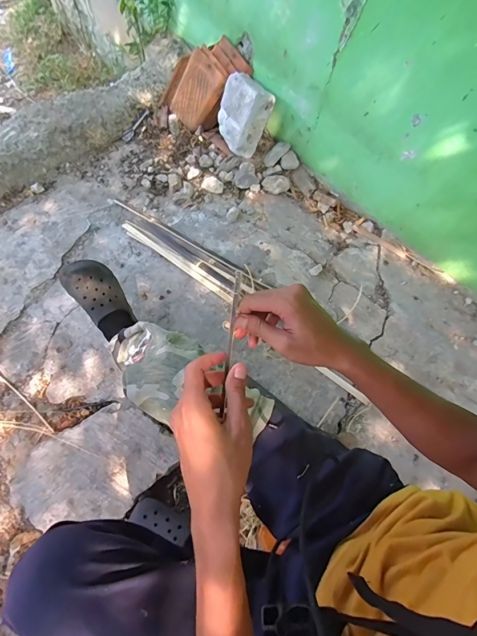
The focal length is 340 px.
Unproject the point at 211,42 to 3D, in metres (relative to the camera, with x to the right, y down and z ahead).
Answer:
(-0.109, -1.135, 1.408)

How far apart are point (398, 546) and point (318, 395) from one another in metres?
0.524

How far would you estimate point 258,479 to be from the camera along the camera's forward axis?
531mm

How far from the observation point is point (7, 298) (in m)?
1.091

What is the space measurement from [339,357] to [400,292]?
872mm

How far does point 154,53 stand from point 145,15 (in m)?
0.265

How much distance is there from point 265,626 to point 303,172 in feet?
4.577

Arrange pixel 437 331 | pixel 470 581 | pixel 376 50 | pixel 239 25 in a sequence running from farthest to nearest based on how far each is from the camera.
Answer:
pixel 239 25 → pixel 437 331 → pixel 376 50 → pixel 470 581

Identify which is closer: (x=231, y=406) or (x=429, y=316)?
(x=231, y=406)

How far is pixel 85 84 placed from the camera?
7.196 ft

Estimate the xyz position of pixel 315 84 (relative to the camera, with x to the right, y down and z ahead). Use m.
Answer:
(0.259, -0.788, 1.154)

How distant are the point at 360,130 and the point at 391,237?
38.6cm

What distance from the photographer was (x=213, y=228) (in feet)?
4.157

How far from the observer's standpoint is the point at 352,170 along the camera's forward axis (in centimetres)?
122.3

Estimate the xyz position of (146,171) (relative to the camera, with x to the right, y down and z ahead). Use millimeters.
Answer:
(-371, -589, 1374)

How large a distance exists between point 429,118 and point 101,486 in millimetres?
1260

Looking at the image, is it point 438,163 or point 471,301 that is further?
point 471,301

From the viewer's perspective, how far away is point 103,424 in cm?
85.9

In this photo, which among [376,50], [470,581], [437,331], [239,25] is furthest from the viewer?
[239,25]

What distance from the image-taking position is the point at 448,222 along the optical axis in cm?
102.2

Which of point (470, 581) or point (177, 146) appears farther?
point (177, 146)

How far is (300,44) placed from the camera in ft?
3.617

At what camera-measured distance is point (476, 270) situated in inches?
41.80
